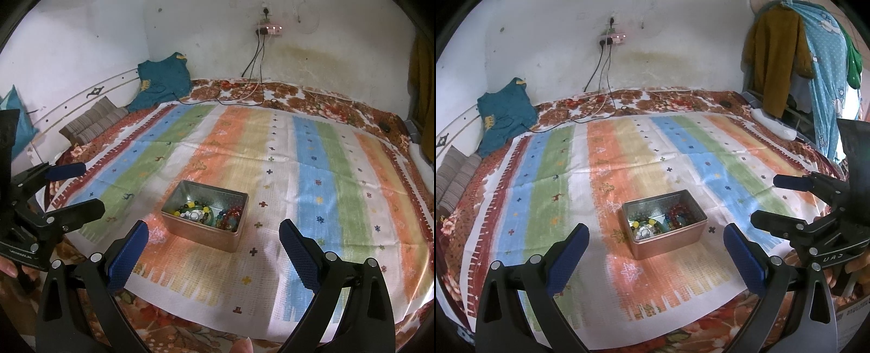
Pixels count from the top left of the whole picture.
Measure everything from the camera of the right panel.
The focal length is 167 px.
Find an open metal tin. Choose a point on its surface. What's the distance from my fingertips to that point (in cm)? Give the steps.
Where the fingertips would meet: at (655, 222), depth ≈ 13.1 cm
Open metal tin: at (681, 240), depth ≈ 29.0 cm
Forward = object depth - fingertip depth = 29.0 - 13.1 = 15.9 cm
Right of the fingertips ≈ 4.8 cm
Down from the fingertips ≈ 7.9 cm
Distance = √(forward² + right² + down²) = √(15.9² + 4.8² + 7.9²) = 18.4 cm
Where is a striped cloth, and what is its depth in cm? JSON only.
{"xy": [625, 168], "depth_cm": 48.9}
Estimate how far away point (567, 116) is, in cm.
77.8
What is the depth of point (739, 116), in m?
1.024
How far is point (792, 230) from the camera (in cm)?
9.0
